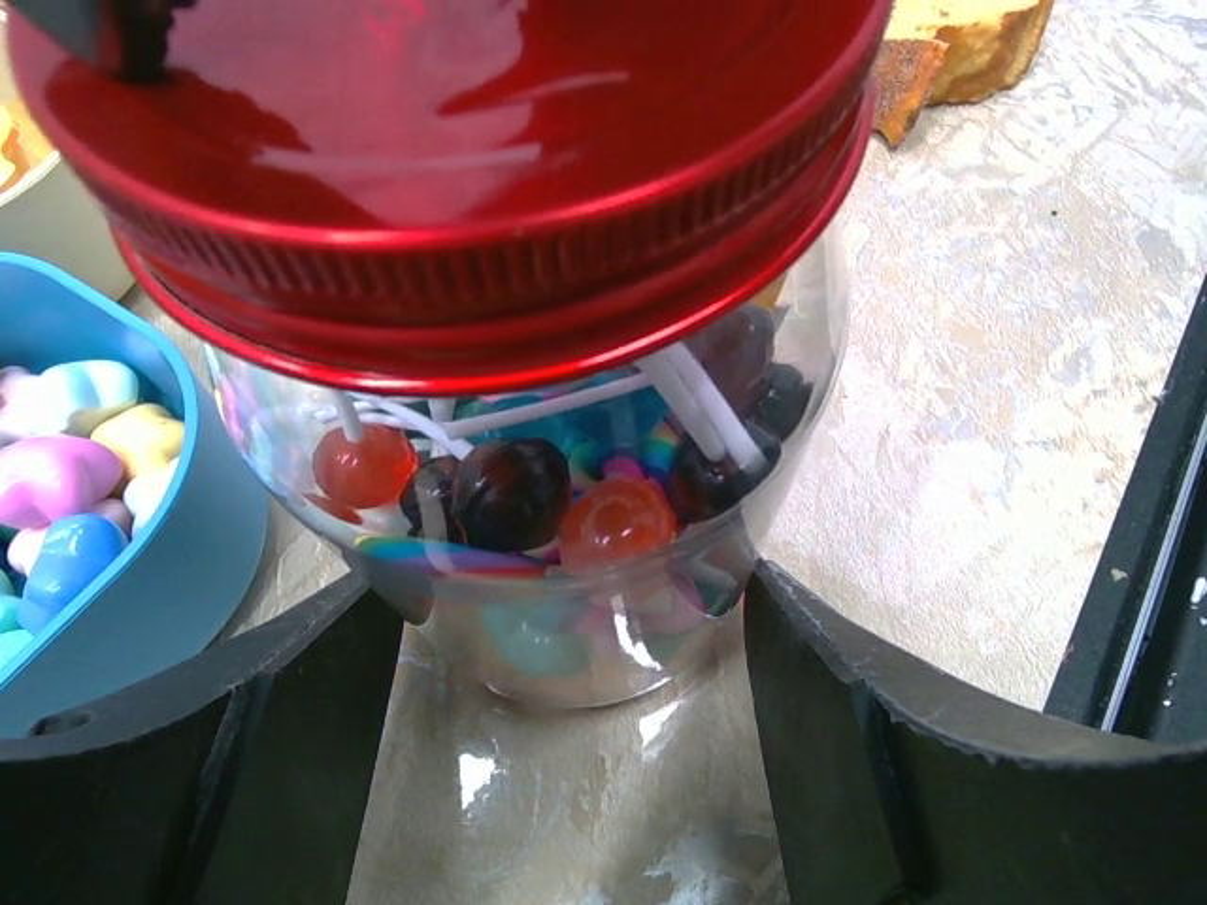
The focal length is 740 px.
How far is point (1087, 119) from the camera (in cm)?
24.5
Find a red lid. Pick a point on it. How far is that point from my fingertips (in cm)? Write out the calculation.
Where the fingertips would meet: at (574, 580), depth ≈ 14.8 cm
Red lid: at (408, 197), depth ≈ 4.5 cm
Forward = object depth - fingertip depth = 4.5 - 14.8 = -10.3 cm
Right of the fingertips ≈ -0.4 cm
Down from the fingertips ≈ -4.0 cm
Straight-line distance = √(forward² + right² + down²) = √((-10.3)² + (-0.4)² + (-4.0)²) = 11.1 cm
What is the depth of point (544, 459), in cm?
6.7
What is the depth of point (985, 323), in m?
0.201
